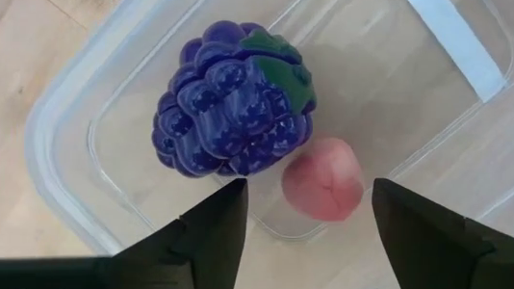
How far apart are the jaw tips and the purple berry?
0.044 m.
What movement along the gripper's own three axes takes its tips to the tupperware?
Left 0.113 m, up 0.004 m and forward 0.035 m.
to get to the pink fruit, which way does the gripper go and how far on each axis
Right 0.004 m, up 0.004 m and forward 0.004 m.
